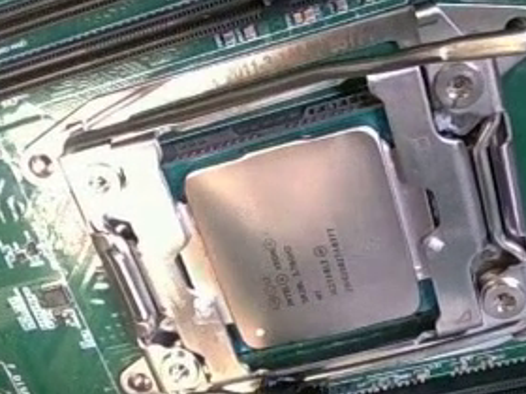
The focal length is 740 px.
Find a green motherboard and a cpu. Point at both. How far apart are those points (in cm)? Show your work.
Green motherboard: pixel (8, 271), depth ≈ 16.3 cm
Cpu: pixel (310, 257), depth ≈ 14.6 cm
Gap across the image ≈ 6.5 cm
Depth gap = 16.3 − 14.6 = 1.7 cm
Total distance = √(gap across the image² + depth gap²) = √(6.5² + 1.7²) = 6.7 cm
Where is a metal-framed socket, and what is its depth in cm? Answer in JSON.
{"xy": [479, 177], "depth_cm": 13.9}
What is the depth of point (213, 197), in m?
0.143
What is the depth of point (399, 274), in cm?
14.6
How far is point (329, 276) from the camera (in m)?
0.147
